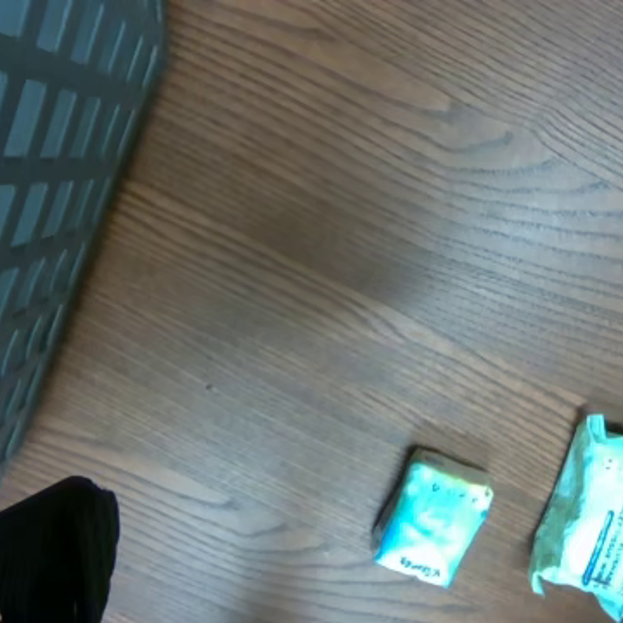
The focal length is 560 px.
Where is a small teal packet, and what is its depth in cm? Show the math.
Position in the image: (435, 513)
Endpoints: (393, 499), (472, 538)
Size in the image = sqrt((472 - 393)^2 + (538 - 499)^2) = 88 px
True size ≈ 5.4 cm
Depth = focal length * true size / size in the image = 560 * 5.4 / 88 = 34.4 cm
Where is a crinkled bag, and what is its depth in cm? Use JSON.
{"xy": [620, 466], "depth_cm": 33.6}
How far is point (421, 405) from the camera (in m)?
0.353
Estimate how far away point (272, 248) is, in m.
0.331
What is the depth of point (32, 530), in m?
0.077
